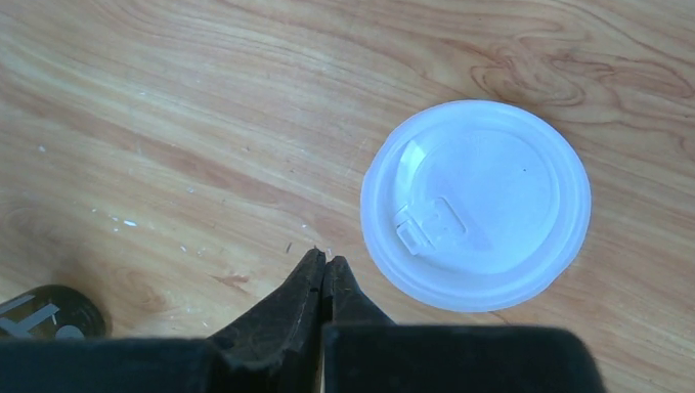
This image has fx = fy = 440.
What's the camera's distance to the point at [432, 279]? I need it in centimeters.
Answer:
Looks like 20.2 cm.
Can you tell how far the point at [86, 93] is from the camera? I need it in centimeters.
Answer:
Depth: 24.3 cm.
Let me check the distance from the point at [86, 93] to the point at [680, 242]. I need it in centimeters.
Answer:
Roughly 30.4 cm in a straight line.
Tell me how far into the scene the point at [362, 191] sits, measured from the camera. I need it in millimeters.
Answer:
Maybe 210 mm.
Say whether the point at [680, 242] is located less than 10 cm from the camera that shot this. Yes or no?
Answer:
No.
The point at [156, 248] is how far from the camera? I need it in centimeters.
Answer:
27.0 cm.
